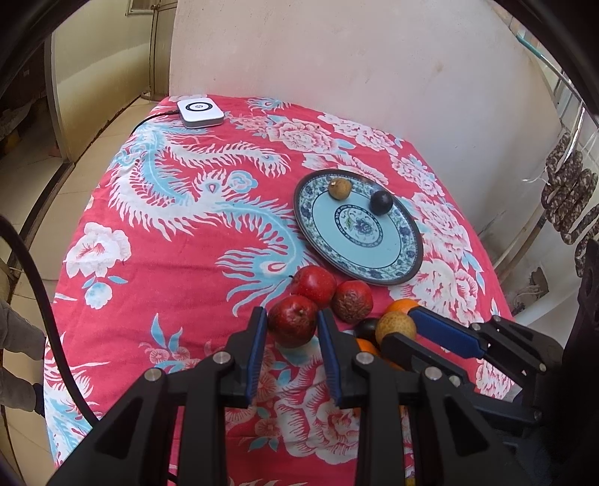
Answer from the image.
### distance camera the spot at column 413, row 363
9.6 cm

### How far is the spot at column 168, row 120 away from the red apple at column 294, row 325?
34.1 cm

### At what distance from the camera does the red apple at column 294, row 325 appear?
11.4 cm

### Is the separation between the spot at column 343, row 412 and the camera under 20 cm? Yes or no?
yes

